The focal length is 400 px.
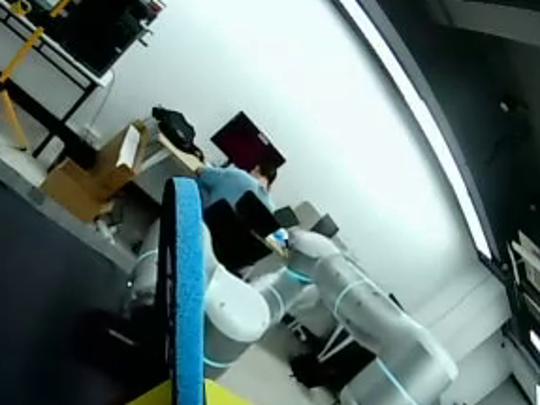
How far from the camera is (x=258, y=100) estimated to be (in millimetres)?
3248

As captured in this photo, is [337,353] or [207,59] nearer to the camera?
[207,59]

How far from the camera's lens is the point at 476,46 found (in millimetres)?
2968

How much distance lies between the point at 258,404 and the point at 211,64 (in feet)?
8.628

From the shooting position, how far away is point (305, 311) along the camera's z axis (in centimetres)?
441.5

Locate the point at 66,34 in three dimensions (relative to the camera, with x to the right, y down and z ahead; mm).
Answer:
(-1291, -1150, 2227)

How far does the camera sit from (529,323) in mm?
4499

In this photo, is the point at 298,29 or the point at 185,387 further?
the point at 298,29

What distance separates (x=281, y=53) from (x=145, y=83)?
1123mm

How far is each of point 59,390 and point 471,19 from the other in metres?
2.972

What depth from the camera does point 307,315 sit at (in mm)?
4432

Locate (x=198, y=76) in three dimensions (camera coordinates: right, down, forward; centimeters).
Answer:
(-54.2, -101.5, 303.8)

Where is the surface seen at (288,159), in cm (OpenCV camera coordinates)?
(17.3, -38.5, 354.3)

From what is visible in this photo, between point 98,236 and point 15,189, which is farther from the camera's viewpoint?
point 98,236

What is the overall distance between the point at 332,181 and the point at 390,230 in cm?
96.5

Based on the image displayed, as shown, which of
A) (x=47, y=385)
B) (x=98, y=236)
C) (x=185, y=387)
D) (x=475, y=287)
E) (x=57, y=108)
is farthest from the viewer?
(x=475, y=287)

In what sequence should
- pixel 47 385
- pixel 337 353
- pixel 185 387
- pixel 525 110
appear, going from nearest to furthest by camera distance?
pixel 185 387, pixel 47 385, pixel 525 110, pixel 337 353

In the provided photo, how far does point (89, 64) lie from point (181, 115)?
2.882 ft

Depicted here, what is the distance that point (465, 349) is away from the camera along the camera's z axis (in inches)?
185.33

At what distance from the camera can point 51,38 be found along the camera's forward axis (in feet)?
7.211

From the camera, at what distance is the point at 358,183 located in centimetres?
382.3

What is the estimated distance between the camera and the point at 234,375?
2675mm

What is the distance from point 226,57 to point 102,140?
124.0 centimetres
